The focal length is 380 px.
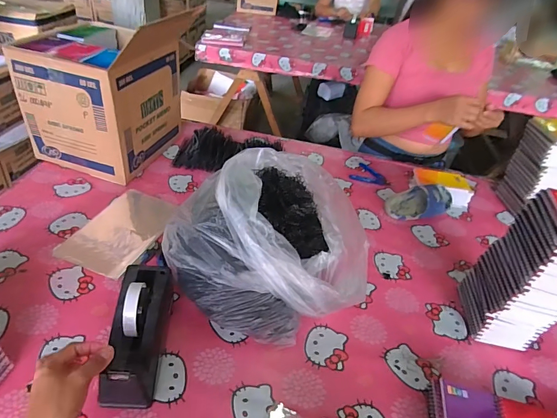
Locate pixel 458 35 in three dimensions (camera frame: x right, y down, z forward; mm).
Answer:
(535, -517, 1163)

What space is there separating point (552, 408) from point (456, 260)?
338 mm

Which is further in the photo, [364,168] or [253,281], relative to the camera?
[364,168]

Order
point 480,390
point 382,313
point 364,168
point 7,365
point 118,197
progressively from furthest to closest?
point 364,168, point 118,197, point 382,313, point 480,390, point 7,365

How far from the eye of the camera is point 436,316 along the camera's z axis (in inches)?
30.39

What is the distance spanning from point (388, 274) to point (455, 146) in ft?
5.707

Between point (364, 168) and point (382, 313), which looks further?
point (364, 168)

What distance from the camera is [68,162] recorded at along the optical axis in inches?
39.41

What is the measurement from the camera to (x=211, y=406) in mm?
572

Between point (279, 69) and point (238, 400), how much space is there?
1.907 meters

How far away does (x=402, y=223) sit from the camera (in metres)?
1.002

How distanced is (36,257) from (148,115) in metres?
0.452

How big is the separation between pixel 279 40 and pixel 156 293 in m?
2.224

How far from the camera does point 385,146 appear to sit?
1.276 metres

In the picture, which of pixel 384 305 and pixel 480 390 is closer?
pixel 480 390

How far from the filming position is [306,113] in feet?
9.155

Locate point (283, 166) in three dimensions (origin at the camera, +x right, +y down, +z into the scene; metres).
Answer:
(0.009, -0.091, 0.812)

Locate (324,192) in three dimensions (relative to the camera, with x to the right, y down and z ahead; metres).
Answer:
(0.092, -0.033, 0.762)

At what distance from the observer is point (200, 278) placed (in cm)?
63.5

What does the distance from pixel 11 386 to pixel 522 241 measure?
2.763ft

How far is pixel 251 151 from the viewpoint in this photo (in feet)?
2.542

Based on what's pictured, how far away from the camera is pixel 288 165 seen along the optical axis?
2.690 feet

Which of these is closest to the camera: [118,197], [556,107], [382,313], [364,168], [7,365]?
[7,365]
